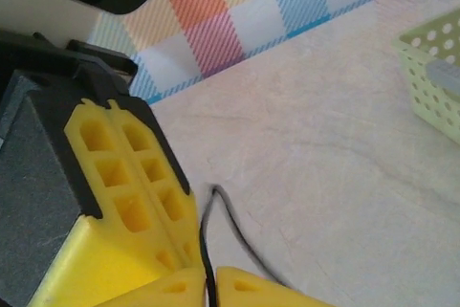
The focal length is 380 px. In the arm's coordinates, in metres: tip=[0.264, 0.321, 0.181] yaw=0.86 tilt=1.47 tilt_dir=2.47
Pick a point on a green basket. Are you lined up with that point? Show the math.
Green basket: at (459, 56)
Where the gripper would land if lowered straight down: below the image
Offset right in the image ≈ 0.206 m
Offset up in the image ≈ 0.280 m
Image right, in the arm's axes = (cos(yaw), sin(yaw)) = (cos(0.86), sin(0.86)) = (0.652, 0.758)
Image up, in the arm's axes = (-sin(yaw), cos(yaw)) = (-0.758, 0.652)
Move = offset right × image right + offset up × image up = 0.206 × (0.652, 0.758) + 0.280 × (-0.758, 0.652) = (-0.078, 0.339) m
Goal = tip + move = (0.264, 0.321) + (-0.078, 0.339) = (0.186, 0.660) m
Length of the move = √((-0.078)² + 0.339²) = 0.348 m
Lined up (within 0.02 m)? 0.348 ≥ 0.02, so no
